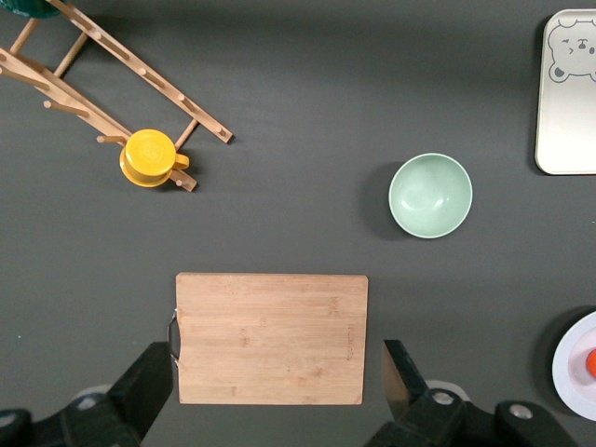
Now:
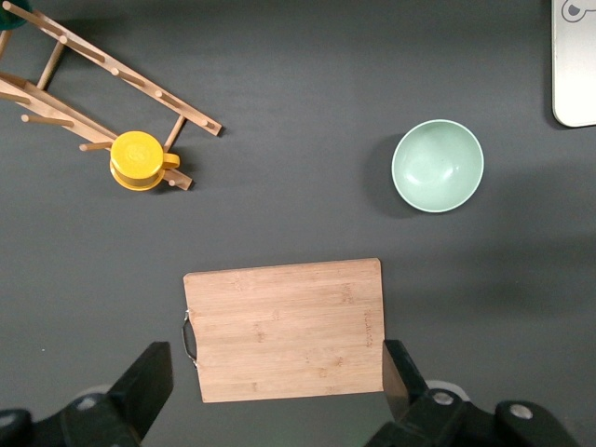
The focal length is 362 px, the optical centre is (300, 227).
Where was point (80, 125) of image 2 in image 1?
[95, 116]
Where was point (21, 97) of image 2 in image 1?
[42, 82]
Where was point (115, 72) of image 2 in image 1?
[142, 72]
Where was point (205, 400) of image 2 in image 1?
[182, 401]
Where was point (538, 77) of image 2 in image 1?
[525, 126]
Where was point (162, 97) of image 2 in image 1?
[183, 101]
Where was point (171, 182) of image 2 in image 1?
[178, 183]
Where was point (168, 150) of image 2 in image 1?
[177, 151]
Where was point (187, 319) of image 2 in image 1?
[174, 318]
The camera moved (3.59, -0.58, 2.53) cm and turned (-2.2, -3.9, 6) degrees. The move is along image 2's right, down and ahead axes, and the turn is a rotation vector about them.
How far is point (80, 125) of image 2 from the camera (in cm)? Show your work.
Match in image 1: (95, 116)
Lens distortion: small
Without the rotation = (95, 116) rotated by (2.2, 3.9, -6) degrees = (114, 125)
Shift in x = 114 - 80 = 34 px
Pixels from centre = 114 - 300 = -186 px
Depth = (focal length × move right - pixels from centre × move ahead) / shift = (362 × 3.59 - (-186) × 2.53) / 34 = (1299.58 - (-470.58)) / 34 = 1770.16 / 34 = 52.1 cm
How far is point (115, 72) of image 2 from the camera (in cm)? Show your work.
Match in image 1: (142, 72)
Lens distortion: small
Without the rotation = (142, 72) rotated by (2.2, 3.9, -6) degrees = (153, 76)
Shift in x = 153 - 115 = 38 px
Pixels from centre = 153 - 300 = -147 px
Depth = (focal length × move right - pixels from centre × move ahead) / shift = (362 × 3.59 - (-147) × 2.53) / 38 = (1299.58 - (-371.91)) / 38 = 1671.49 / 38 = 44.0 cm
